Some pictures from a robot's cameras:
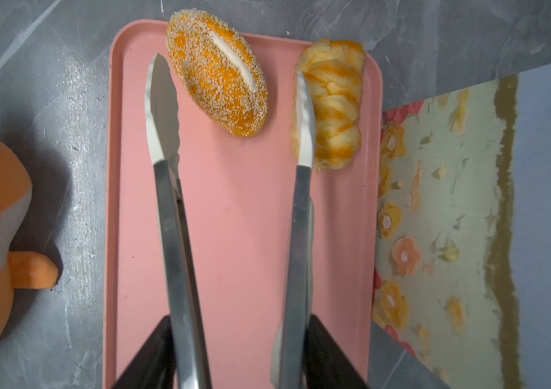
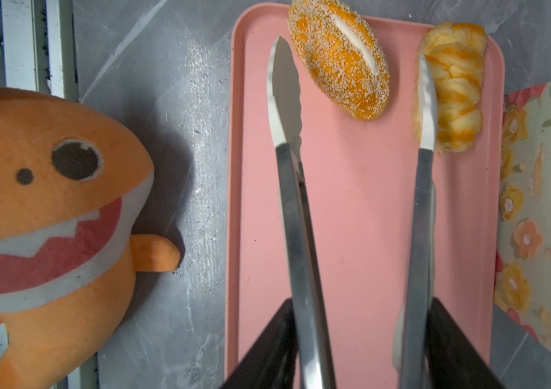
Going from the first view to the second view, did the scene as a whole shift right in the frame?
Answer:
yes
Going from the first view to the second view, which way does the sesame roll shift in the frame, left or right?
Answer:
right
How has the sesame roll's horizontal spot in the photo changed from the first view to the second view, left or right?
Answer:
right
